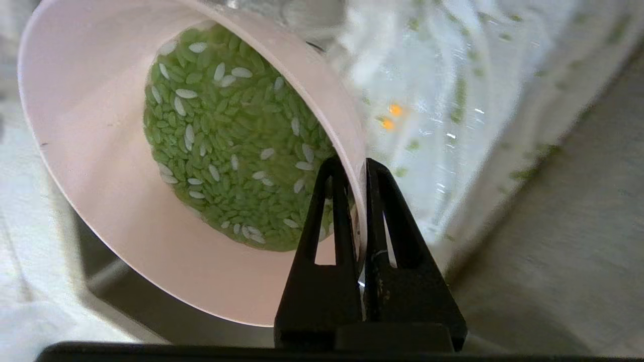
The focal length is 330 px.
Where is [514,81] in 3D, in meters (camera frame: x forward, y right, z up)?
(0.319, 0.190, 0.099)

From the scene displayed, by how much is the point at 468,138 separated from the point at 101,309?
0.46 meters

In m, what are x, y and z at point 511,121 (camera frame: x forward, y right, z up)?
(0.329, 0.194, 0.061)

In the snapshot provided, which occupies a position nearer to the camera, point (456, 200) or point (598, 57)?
point (598, 57)

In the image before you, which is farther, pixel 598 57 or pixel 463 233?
pixel 463 233

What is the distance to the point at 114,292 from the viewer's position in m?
0.38

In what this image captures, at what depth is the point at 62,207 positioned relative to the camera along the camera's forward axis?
0.33 meters

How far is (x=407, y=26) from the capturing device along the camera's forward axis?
0.32 meters

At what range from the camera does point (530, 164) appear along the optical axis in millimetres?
323

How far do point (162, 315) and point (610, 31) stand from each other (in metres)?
0.53

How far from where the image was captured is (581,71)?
0.28 m

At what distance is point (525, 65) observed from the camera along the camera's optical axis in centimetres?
31.3

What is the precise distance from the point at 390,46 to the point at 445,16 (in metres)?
0.06

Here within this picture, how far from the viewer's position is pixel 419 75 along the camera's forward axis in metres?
0.33

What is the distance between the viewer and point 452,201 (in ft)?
1.19

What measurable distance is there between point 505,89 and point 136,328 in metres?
0.48

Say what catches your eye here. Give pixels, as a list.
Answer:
- pale pink bowl (95,166)
